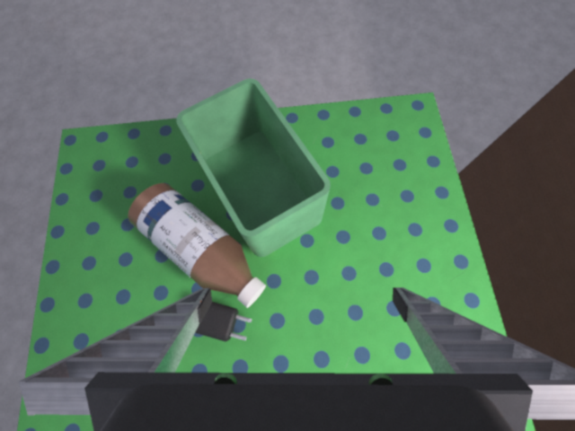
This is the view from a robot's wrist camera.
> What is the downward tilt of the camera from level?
72°
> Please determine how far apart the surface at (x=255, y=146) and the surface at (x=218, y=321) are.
0.22 m
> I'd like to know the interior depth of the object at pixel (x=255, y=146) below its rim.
0.09 m
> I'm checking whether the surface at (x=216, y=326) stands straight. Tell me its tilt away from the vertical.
90°
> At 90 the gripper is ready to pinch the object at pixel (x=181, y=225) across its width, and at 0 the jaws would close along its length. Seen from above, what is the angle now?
40°
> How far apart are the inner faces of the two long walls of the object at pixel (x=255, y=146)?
0.09 m
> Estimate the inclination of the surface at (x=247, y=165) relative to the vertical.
90°
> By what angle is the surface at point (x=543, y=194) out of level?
90°
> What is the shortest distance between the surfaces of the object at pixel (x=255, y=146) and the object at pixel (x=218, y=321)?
0.06 m
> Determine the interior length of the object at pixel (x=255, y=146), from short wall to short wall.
0.15 m
